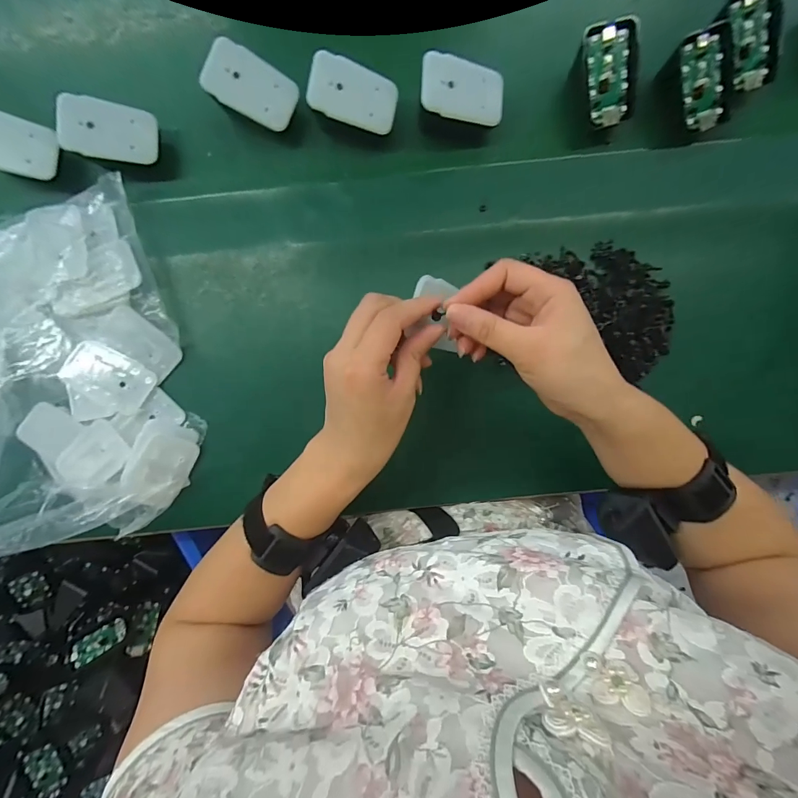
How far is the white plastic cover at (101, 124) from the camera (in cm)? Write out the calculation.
Edges: (56, 121), (159, 138)
Physical span ≈ 8.5 cm
Span in pixels = √((159 - 56)² + (138 - 121)²) = 104 px
Focal length ≈ 380 px
Depth = focal length × physical span / span in pixels = 380 × 8.5 / 104 = 31.1 cm
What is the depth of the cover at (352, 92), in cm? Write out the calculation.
Edges: (308, 77), (396, 108)
Physical span ≈ 7.3 cm
Span in pixels = √((396 - 308)² + (108 - 77)²) = 93 px
Depth = focal length × physical span / span in pixels = 380 × 7.3 / 93 = 29.8 cm
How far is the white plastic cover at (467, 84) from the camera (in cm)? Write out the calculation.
Edges: (420, 88), (503, 88)
Physical span ≈ 6.5 cm
Span in pixels = 503 - 420 = 83 px
Depth = focal length × physical span / span in pixels = 380 × 6.5 / 83 = 29.8 cm
